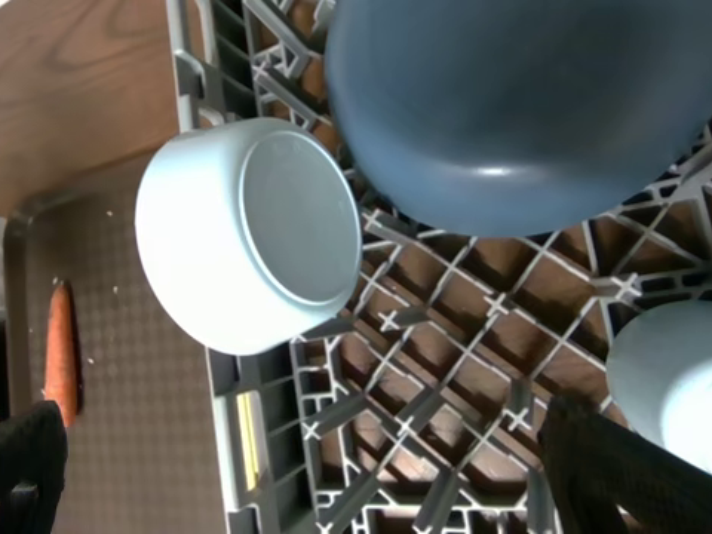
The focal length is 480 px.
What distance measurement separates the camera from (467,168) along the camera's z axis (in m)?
0.229

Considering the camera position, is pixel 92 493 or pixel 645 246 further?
pixel 92 493

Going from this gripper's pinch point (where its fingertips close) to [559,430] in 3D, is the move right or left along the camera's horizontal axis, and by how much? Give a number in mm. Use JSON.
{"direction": "right", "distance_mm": 47}

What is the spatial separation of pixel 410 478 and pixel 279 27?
32.1 centimetres

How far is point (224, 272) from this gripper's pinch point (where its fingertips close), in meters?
0.105

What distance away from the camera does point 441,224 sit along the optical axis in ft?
0.871

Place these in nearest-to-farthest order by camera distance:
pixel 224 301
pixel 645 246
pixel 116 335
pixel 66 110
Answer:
pixel 224 301 < pixel 645 246 < pixel 116 335 < pixel 66 110

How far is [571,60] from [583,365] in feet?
0.574

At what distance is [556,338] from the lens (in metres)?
0.297

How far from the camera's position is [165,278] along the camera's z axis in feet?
0.623

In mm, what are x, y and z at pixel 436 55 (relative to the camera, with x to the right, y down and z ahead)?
(38, -100, 230)

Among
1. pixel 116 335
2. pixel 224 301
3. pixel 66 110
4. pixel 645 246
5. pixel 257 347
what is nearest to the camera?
pixel 224 301

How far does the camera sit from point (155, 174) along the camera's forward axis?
0.197 meters

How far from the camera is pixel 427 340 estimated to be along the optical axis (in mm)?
332

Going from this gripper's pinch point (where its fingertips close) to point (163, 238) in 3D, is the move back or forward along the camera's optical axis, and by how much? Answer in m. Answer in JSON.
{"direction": "forward", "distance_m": 0.094}

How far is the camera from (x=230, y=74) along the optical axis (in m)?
0.351

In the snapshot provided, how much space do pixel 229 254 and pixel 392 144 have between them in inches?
4.08

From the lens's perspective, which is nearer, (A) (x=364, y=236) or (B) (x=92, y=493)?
(A) (x=364, y=236)

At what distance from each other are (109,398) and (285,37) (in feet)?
1.145

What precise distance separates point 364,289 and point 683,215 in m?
0.188

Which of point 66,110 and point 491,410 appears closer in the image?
point 491,410

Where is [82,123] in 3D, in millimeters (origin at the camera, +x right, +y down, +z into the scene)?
(-280, -147, 464)

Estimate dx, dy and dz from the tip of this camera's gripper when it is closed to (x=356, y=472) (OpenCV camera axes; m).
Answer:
(0.010, 0.110, 0.246)

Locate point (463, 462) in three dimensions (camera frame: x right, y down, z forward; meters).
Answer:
(0.068, 0.125, 0.316)

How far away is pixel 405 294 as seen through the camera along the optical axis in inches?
13.23

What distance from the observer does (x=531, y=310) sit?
0.310m

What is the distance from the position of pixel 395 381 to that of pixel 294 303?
16.0cm
